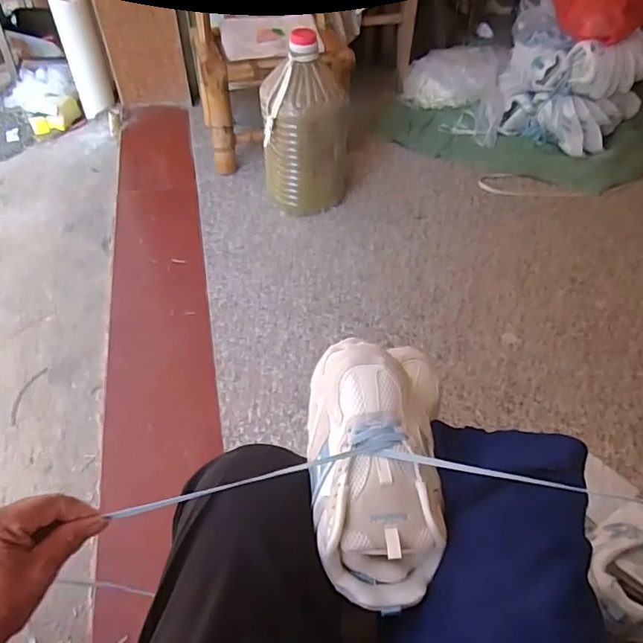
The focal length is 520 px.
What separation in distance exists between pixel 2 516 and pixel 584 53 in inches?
62.28

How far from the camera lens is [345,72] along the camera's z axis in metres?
1.311

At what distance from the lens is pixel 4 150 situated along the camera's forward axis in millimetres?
1591

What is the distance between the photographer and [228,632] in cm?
37.9

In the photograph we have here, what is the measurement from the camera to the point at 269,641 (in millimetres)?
375

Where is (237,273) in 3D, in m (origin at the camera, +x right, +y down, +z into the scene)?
(-0.195, -0.111, 1.207)

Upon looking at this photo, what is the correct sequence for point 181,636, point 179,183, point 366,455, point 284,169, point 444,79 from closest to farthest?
1. point 181,636
2. point 366,455
3. point 284,169
4. point 179,183
5. point 444,79

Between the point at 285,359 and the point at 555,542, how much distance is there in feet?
2.311

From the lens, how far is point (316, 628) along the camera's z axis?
0.407m

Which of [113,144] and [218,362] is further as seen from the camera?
[113,144]

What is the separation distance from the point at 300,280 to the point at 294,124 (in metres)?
0.347

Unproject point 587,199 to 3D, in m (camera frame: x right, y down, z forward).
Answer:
(0.707, -0.325, 1.388)

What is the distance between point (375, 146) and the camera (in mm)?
1550

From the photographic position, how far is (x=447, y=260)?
1253 mm

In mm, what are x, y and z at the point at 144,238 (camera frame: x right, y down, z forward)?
(-421, -197, 1243)

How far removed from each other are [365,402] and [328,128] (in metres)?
0.866

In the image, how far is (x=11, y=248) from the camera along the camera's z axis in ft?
4.158

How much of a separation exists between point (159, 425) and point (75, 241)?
0.574 m

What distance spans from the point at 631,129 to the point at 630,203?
30.7cm

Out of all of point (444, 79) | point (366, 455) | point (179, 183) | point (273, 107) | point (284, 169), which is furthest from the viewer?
point (444, 79)

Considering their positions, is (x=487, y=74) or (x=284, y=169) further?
(x=487, y=74)

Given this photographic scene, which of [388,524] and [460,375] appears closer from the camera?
[388,524]

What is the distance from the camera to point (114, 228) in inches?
49.97
